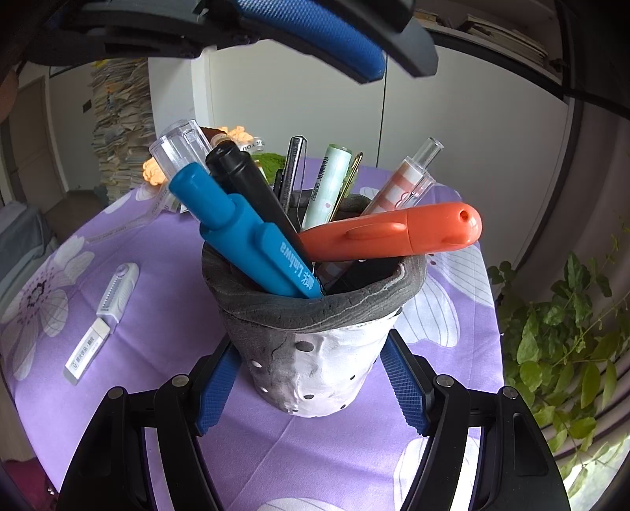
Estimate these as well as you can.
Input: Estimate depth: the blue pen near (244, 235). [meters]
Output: 0.045 m
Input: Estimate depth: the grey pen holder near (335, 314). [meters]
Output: 0.053 m
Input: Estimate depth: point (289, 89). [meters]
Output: 0.513 m
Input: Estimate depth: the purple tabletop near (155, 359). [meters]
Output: 0.136 m
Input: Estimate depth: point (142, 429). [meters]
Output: 0.054 m
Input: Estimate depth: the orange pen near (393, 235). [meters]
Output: 0.058 m
